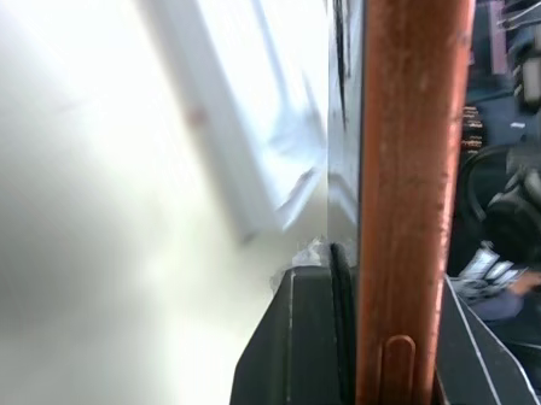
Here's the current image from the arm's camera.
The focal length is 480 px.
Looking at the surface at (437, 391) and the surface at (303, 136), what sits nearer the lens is the surface at (437, 391).
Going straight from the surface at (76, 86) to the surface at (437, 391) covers 128 millimetres.
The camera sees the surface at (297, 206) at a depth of 248 millimetres.
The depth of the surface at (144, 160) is 165 millimetres.
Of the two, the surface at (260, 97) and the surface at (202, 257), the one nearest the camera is the surface at (202, 257).
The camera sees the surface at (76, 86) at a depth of 142 millimetres.
